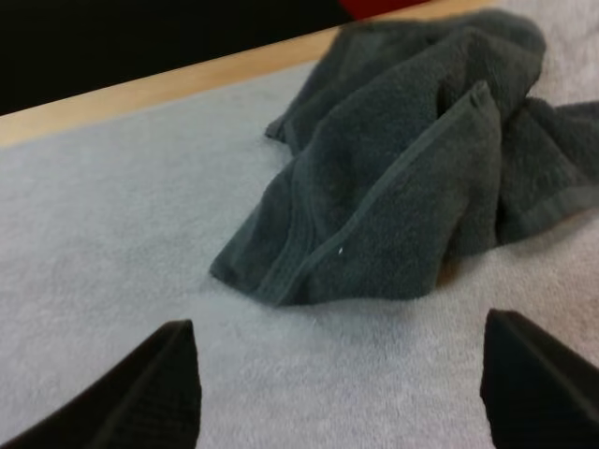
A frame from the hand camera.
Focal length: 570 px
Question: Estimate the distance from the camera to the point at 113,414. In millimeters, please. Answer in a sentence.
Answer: The point at 113,414 is at a depth of 79 millimeters.

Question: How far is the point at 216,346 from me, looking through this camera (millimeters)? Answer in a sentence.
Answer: The point at 216,346 is at a depth of 400 millimeters.

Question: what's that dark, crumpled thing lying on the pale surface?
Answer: it looks like a dark grey-green cloth or small towel.

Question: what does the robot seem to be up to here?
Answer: it seems to be handling a piece of fabric, maybe to pick it up, fold it or spread it out.

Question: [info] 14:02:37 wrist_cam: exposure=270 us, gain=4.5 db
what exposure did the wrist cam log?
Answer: 270 us

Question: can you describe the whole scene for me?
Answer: a dark grey-green cloth lies bunched up on a pale grey surface with a light wood-coloured edge. past the edge it's very dark, with a bit of red at the top. two blurry black gripper fingers poke in from the bottom corners.

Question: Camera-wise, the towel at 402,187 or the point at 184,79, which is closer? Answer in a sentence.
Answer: Comparing the towel at 402,187 and the point at 184,79, the smaller distance from the camera belongs to the towel at 402,187.

